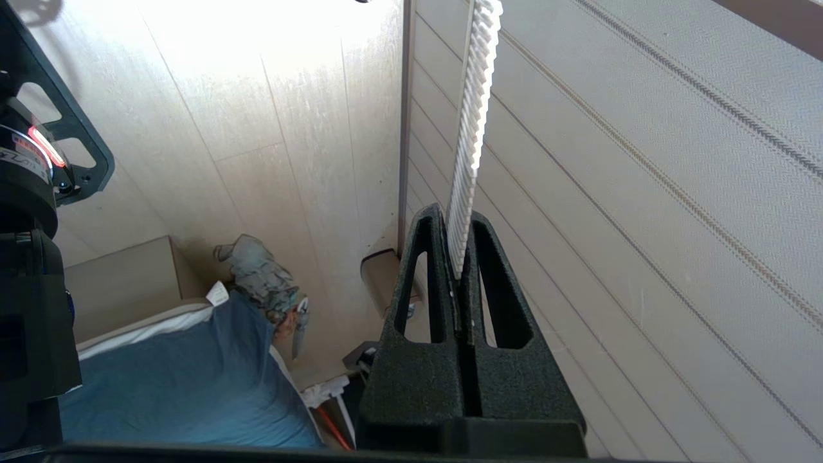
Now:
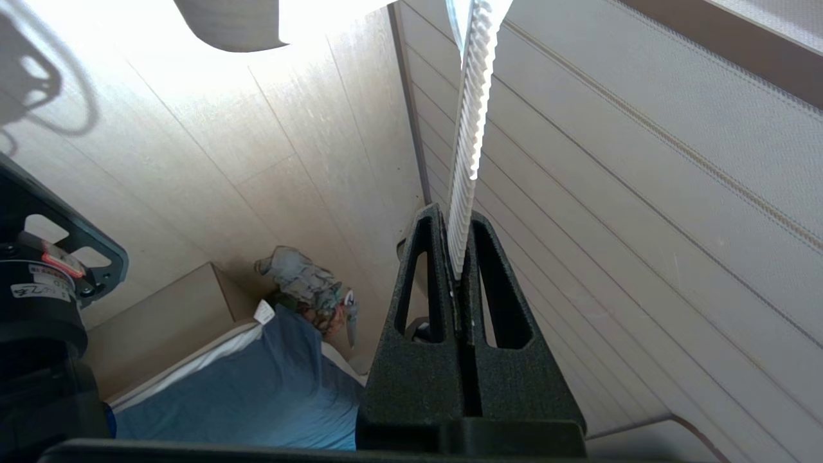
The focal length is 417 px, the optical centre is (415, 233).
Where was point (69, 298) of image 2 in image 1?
[47, 180]
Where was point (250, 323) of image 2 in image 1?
[200, 304]
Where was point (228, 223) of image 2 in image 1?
[198, 198]
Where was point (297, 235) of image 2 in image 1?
[265, 227]
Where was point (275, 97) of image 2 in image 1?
[277, 80]
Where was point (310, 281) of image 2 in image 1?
[268, 278]
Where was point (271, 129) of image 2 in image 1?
[265, 111]
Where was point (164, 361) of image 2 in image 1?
[94, 329]
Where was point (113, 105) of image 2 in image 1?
[109, 45]
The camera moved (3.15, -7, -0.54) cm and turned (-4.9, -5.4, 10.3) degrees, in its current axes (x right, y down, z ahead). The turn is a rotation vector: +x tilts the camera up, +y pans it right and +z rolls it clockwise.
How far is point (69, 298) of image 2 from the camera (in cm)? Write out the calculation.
Match in image 1: (47, 180)
Lens distortion: small
Without the rotation = (47, 180) rotated by (4.9, 5.4, -10.3) degrees = (103, 208)
Shift in y = 208 - 298 = -90 px
Pixels from centre = 208 - 233 = -25 px
Depth = (focal length * move down - pixels from centre * move ahead) / shift = (417 * (-7) - (-25) * (-0.54)) / (-90) = (-2919 - 13.5) / (-90) = -2932.5 / (-90) = 32.6 cm
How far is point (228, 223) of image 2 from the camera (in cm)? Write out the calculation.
Match in image 1: (198, 198)
Lens distortion: small
Without the rotation = (198, 198) rotated by (4.9, 5.4, -10.3) degrees = (239, 199)
Shift in y = 199 - 223 = -24 px
Pixels from centre = 199 - 233 = -34 px
Depth = (focal length * move down - pixels from centre * move ahead) / shift = (417 * (-7) - (-34) * (-0.54)) / (-24) = (-2919 - 18.36) / (-24) = -2937.36 / (-24) = 122.4 cm
